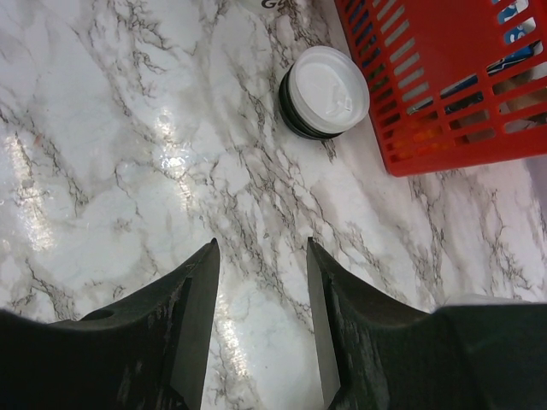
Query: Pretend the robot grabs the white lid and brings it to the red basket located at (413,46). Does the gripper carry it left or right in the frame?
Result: Right
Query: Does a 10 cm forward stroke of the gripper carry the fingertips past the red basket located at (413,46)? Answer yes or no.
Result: No
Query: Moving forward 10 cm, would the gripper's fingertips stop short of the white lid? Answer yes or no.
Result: Yes
